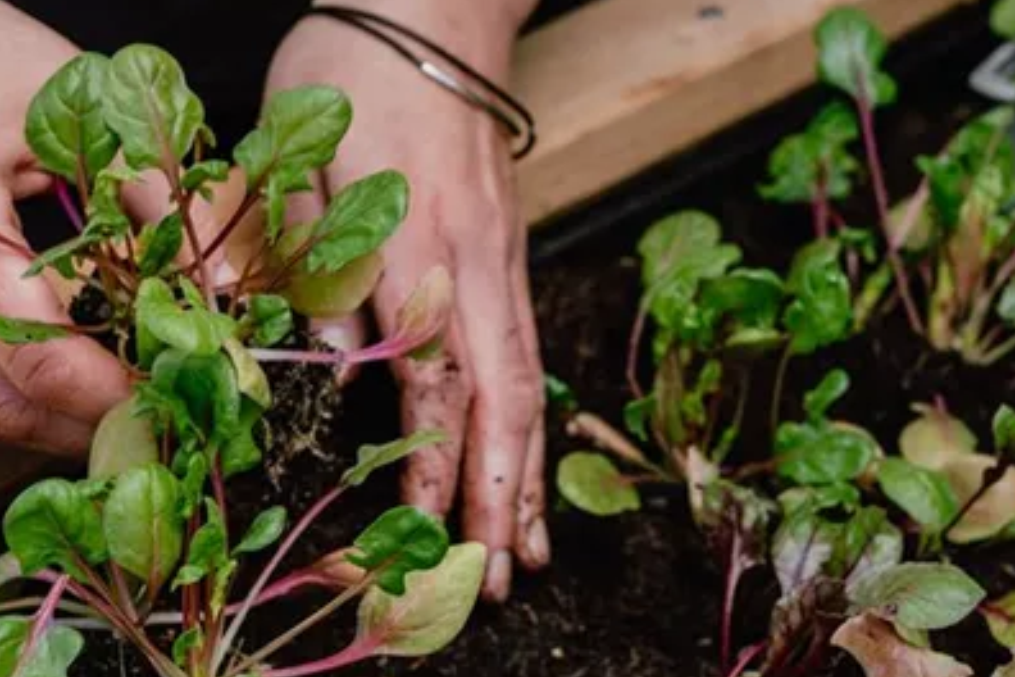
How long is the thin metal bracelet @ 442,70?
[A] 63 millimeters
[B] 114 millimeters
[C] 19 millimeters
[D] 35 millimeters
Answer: [A]
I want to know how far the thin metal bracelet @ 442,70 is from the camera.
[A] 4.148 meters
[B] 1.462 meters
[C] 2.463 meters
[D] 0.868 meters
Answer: [D]
